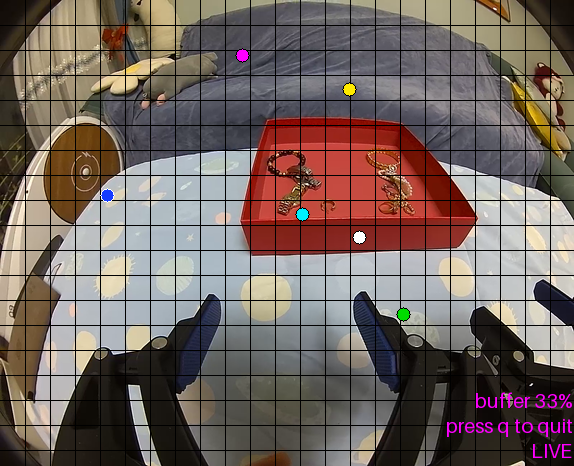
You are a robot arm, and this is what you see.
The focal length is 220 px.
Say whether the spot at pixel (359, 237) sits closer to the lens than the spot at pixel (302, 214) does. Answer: Yes
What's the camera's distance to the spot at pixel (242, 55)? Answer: 903 millimeters
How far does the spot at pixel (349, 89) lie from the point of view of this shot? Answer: 633 millimeters
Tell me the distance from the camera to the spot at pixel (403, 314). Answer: 168 millimeters
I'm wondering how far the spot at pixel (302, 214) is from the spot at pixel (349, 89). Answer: 667 millimeters
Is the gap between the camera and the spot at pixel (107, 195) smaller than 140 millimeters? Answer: No
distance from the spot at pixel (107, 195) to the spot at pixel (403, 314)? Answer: 512 millimeters
